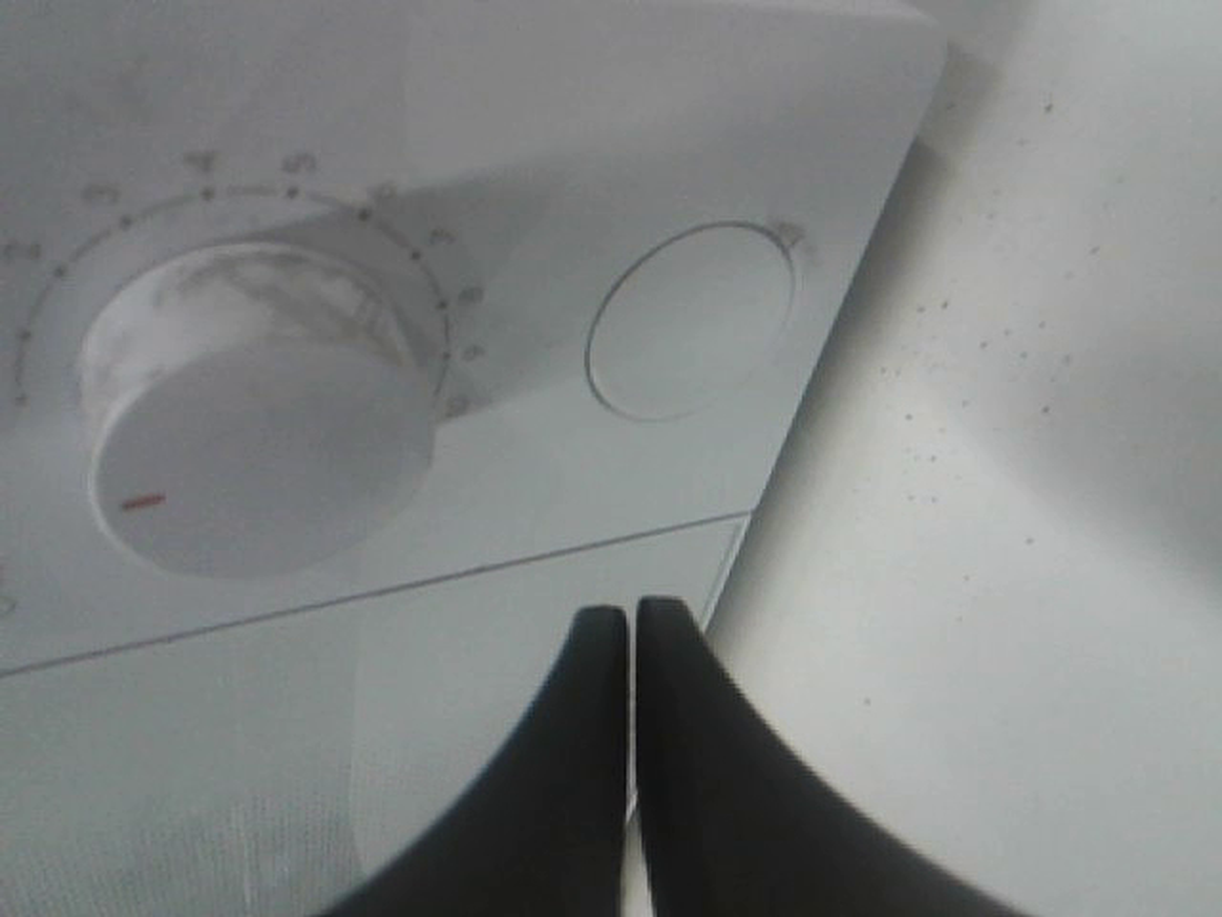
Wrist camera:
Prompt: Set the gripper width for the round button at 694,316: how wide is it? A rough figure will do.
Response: 3 cm or so.

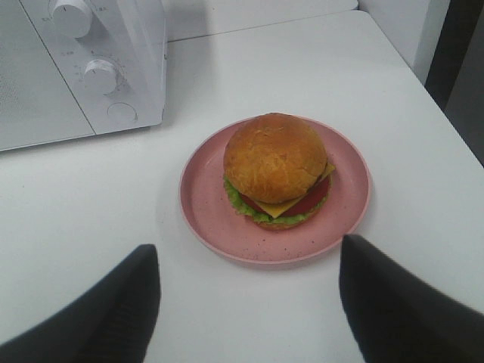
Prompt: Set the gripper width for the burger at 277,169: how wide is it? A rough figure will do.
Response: 11 cm or so.

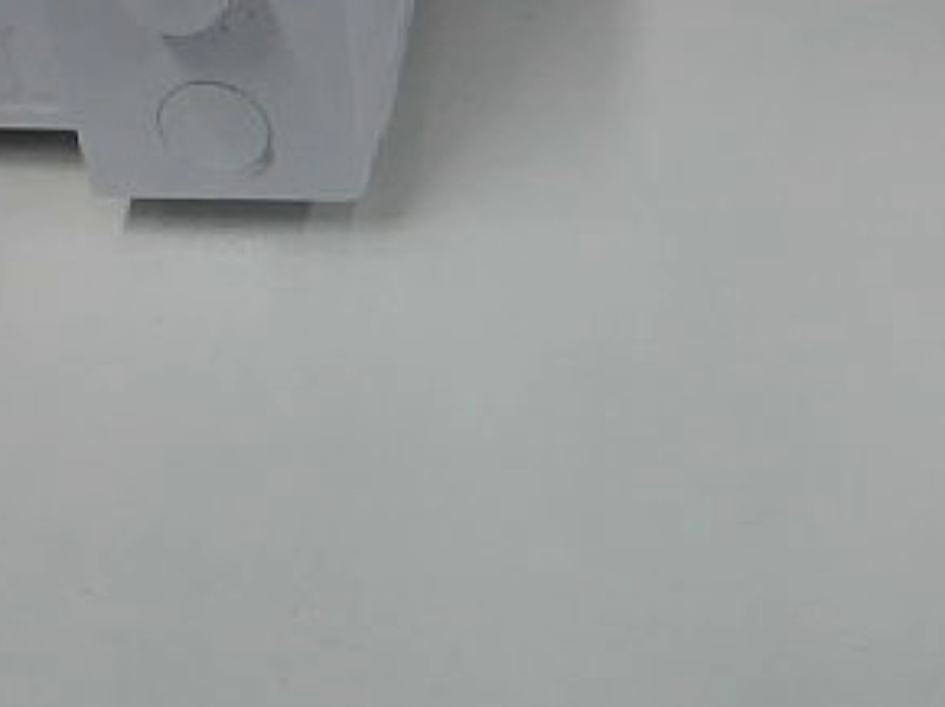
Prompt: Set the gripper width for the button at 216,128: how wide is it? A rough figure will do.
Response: 3 cm or so.

